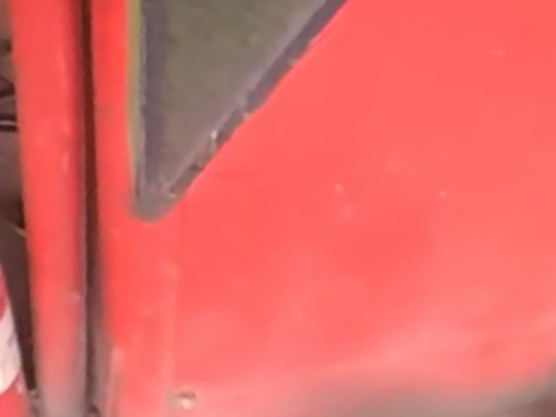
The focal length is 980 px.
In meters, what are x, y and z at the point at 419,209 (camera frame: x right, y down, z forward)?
(0.174, 0.002, 1.290)

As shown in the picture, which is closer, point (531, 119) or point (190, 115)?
point (190, 115)

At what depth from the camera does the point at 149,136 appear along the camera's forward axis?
1041mm

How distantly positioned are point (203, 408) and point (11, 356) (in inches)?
11.32

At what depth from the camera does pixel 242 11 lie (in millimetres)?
971

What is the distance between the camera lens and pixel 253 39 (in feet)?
3.26

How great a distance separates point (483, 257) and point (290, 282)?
283 mm

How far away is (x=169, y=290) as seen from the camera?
1215 mm

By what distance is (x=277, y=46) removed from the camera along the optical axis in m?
1.01

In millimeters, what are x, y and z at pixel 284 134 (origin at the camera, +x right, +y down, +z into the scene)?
(4, -82, 1108)

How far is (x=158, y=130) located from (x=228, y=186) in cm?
13.3

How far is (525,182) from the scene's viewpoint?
4.383 feet

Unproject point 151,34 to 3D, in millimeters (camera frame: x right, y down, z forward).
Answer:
(-122, -167, 944)

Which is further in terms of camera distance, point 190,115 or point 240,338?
point 240,338

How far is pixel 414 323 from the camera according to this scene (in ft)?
4.68

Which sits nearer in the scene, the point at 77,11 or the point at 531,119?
the point at 77,11

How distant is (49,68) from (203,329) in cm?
40.7

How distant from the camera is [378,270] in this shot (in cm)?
132.3

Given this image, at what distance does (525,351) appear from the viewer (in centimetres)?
157.0

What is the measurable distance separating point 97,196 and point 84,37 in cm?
20.1

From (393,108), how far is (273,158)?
15.4cm
